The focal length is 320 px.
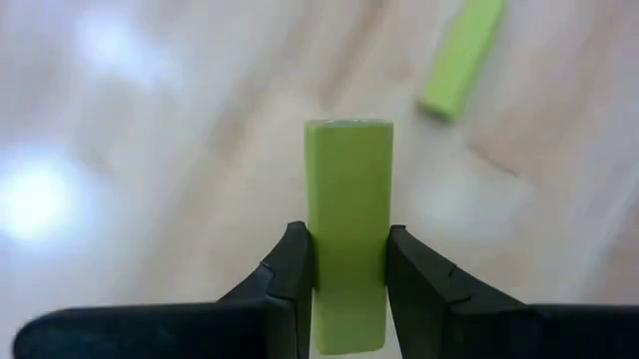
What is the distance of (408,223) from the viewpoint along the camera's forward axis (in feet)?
0.656

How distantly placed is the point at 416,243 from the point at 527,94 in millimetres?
159

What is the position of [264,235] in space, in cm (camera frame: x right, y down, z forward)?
(-3.9, 3.6, 21.9)

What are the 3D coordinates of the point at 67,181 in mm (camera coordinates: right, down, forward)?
(-206, -1, 258)

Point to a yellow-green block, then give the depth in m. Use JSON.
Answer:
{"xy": [348, 200], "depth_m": 0.090}

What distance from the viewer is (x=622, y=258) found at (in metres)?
0.174

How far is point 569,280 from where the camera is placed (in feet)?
0.586

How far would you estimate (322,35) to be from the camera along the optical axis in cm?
22.5

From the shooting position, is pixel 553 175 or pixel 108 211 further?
pixel 108 211

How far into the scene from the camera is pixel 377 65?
0.704 feet

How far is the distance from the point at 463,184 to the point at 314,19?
152mm

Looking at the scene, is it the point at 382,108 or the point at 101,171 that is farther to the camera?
the point at 101,171

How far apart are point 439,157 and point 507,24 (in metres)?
0.094

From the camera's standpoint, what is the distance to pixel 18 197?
267 mm

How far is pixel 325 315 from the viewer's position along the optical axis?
3.95 inches

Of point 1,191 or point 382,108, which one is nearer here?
point 382,108

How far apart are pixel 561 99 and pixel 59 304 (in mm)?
378

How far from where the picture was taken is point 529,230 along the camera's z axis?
185mm
